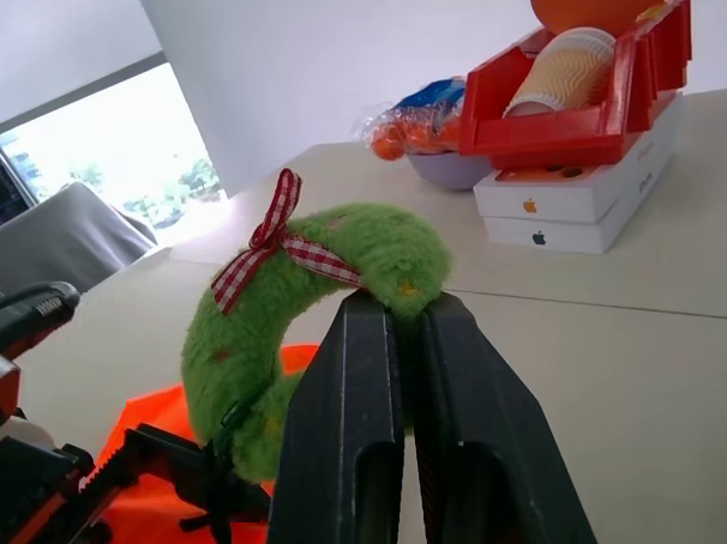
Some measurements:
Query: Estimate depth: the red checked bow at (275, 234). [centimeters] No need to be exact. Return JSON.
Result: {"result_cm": 10}
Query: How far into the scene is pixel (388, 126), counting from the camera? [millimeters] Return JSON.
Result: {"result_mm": 483}
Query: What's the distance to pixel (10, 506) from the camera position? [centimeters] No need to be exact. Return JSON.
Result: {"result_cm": 14}
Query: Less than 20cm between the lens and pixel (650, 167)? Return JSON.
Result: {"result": false}
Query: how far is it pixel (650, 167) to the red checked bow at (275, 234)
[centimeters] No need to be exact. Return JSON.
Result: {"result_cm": 37}
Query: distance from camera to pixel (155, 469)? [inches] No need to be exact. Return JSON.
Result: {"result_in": 7}
